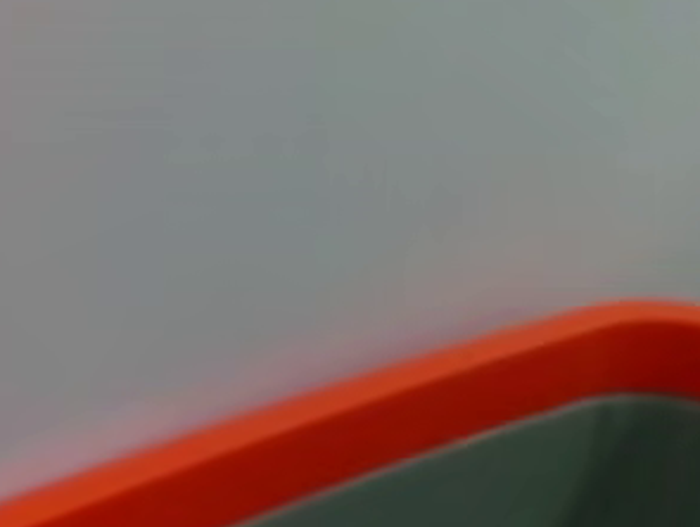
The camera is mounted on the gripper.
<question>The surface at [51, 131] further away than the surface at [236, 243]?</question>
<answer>No.</answer>
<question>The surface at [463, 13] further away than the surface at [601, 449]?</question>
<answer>No.</answer>
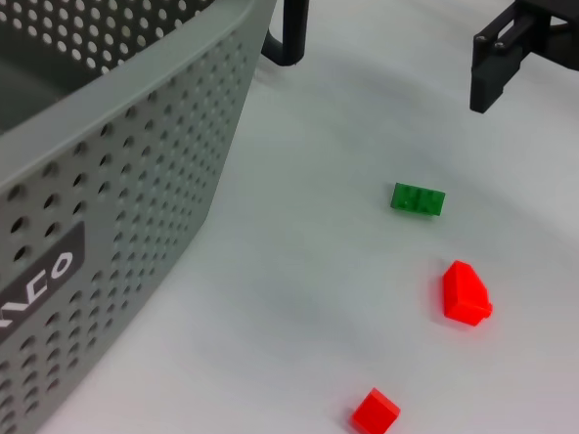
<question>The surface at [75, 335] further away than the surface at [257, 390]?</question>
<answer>No.</answer>
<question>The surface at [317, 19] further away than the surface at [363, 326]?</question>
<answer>Yes.</answer>
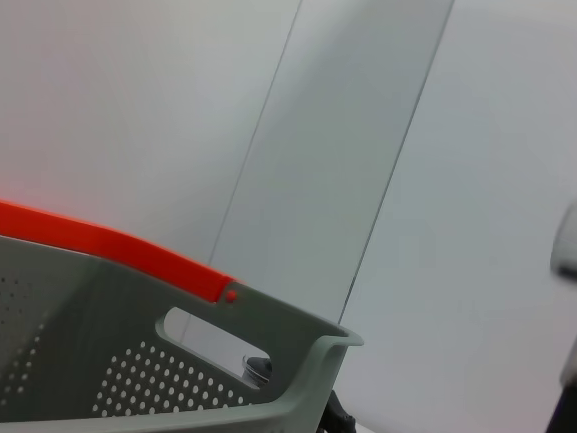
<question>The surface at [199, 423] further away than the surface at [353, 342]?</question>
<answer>No.</answer>
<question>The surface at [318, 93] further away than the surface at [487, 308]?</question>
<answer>No.</answer>
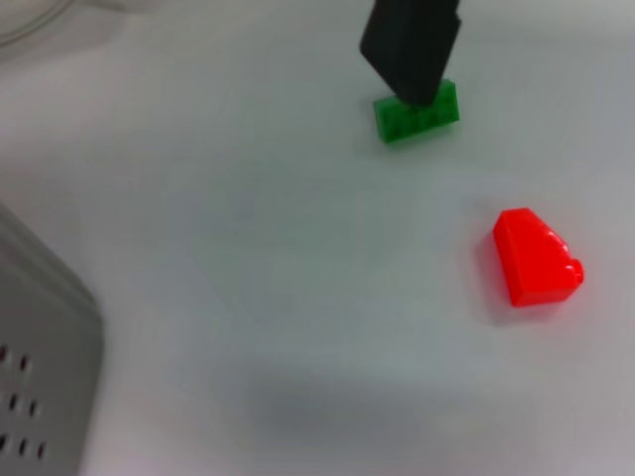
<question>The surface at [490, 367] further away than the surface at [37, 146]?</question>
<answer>No.</answer>
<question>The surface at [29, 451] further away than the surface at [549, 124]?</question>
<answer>No.</answer>
